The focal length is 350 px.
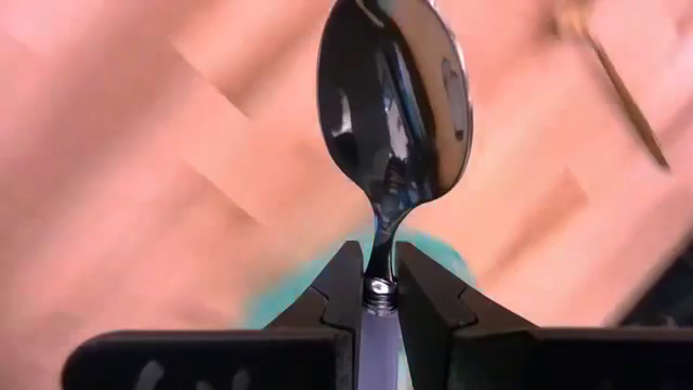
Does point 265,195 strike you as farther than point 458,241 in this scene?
No

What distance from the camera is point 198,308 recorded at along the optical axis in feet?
0.649

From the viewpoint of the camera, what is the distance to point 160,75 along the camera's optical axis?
0.169 meters

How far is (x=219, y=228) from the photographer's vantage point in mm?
191

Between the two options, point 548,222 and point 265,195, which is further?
point 548,222

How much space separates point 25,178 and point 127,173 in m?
0.043

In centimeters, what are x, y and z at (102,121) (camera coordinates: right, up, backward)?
(-11.9, 3.7, -16.7)

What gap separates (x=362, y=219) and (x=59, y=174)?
0.156 meters

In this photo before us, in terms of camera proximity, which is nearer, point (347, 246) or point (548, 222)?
point (347, 246)

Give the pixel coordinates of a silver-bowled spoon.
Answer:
(395, 103)

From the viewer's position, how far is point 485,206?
23.0 centimetres

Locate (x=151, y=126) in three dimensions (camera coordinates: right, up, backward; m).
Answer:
(-0.098, 0.036, -0.173)

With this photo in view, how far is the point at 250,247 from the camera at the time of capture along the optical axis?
0.198m

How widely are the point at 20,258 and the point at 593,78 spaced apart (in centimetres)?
34.8

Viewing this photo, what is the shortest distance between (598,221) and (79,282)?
0.335 m

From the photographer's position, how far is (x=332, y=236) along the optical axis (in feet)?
0.684

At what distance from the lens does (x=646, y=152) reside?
255 mm

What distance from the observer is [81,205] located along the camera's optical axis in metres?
0.173
